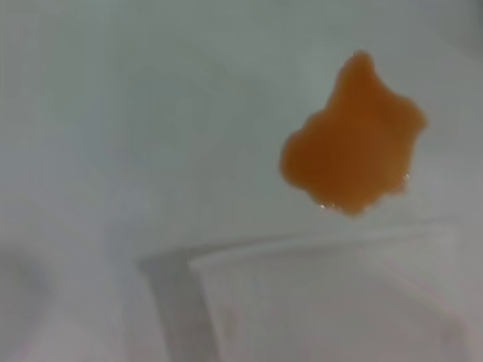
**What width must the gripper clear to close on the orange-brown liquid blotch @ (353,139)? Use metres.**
Approx. 0.038 metres

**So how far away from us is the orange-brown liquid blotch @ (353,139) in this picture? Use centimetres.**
Approx. 28.1 centimetres

